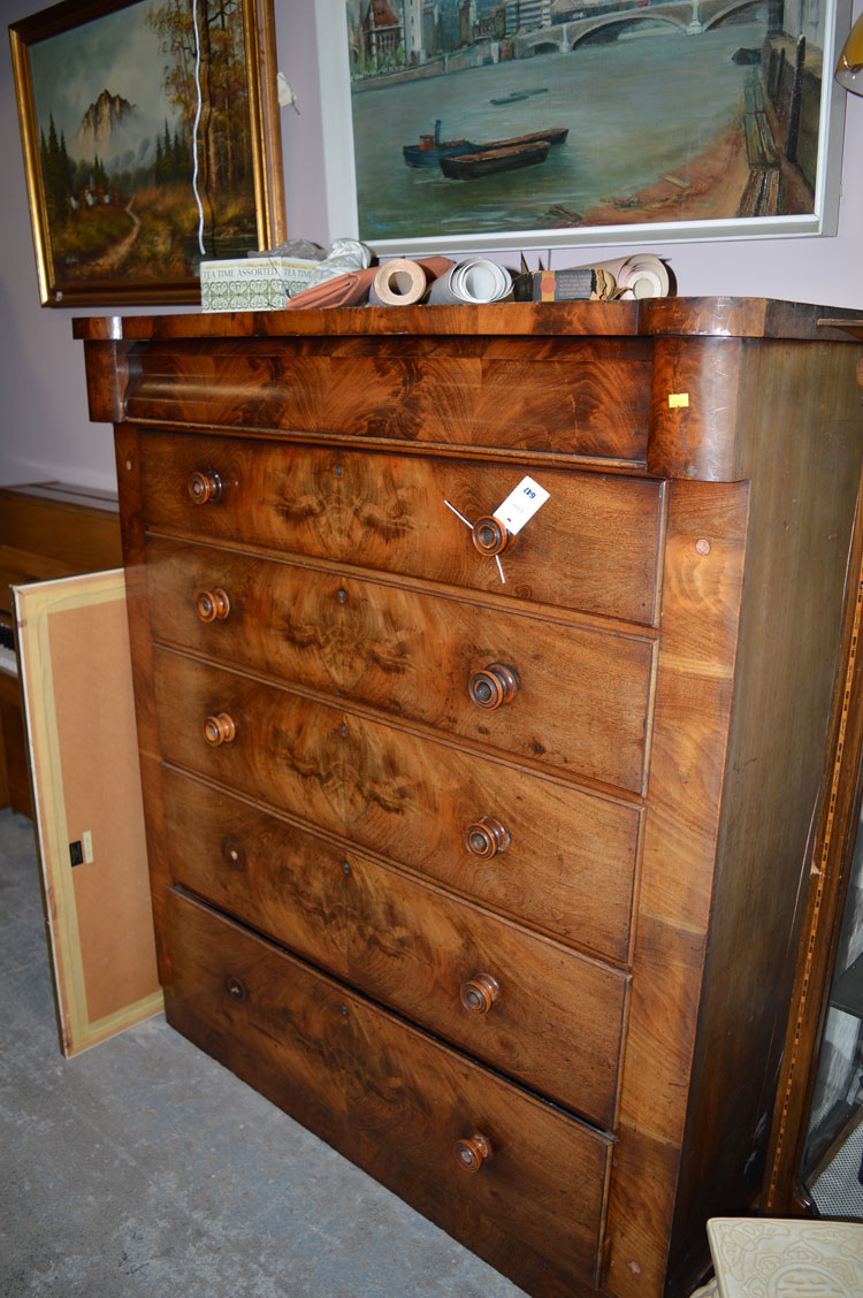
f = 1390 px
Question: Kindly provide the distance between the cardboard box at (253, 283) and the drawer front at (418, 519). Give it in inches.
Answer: I get 22.5 inches.

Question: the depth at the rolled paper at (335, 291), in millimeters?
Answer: Approximately 2384 millimeters.

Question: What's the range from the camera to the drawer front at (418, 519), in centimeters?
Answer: Approximately 230.3 centimeters.

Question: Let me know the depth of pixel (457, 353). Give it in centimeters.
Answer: Around 215.9 centimeters.

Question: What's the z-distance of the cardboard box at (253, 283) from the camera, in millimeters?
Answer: I'd say 2505 millimeters.

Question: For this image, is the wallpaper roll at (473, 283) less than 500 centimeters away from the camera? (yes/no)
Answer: yes

